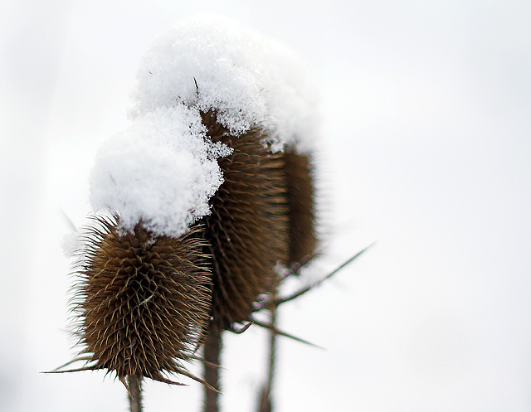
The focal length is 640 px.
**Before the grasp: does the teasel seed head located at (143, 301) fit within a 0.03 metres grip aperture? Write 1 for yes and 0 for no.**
0

